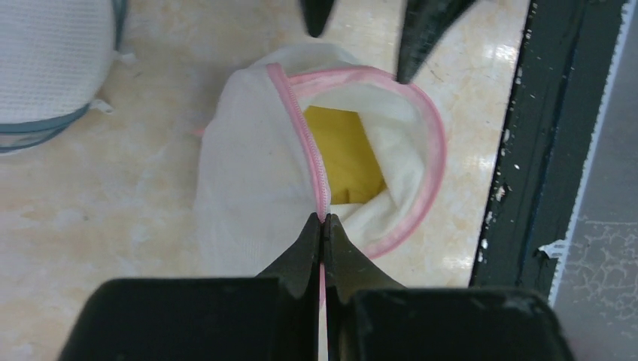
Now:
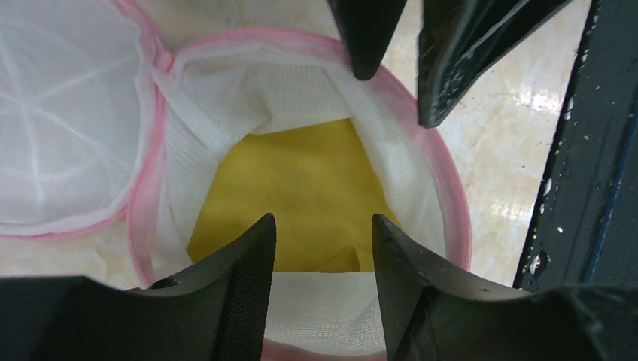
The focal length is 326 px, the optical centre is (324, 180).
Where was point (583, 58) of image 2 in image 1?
[527, 36]
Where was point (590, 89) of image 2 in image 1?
[533, 60]
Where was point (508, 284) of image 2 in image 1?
[482, 209]
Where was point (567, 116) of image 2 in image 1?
[518, 82]
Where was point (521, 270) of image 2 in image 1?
[490, 198]
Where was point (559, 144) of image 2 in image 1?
[512, 102]
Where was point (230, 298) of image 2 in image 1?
on the gripper
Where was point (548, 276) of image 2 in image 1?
[510, 202]
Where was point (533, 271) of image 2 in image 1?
[498, 199]
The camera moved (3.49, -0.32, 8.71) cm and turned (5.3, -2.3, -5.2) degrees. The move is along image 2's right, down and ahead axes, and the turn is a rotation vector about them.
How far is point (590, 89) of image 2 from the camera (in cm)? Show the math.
Same point in image 1: (533, 60)
Lens distortion: small
With the camera's turn undone = (533, 60) rotated by (-5.3, 2.3, 5.2) degrees = (555, 110)
Disparity in x = 555 - 590 = -35 px
Pixels from centre = 555 - 324 = 231 px
Depth = (focal length * move right - pixels from centre * move ahead) / disparity = (326 * 3.49 - 231 * 8.71) / (-35) = (1137.74 - 2012.01) / (-35) = -874.27 / (-35) = 25.0 cm
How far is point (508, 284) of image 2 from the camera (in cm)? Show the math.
Same point in image 1: (482, 209)
Lens distortion: small
With the camera's turn undone = (482, 209) rotated by (-5.3, 2.3, 5.2) degrees = (496, 256)
Disparity in y = 256 - 284 = -28 px
Pixels from centre = 256 - 180 = 76 px
Depth = (focal length * move down - pixels from centre * move ahead) / disparity = (326 * (-0.32) - 76 * 8.71) / (-28) = (-104.32 - 661.96) / (-28) = -766.28 / (-28) = 27.4 cm
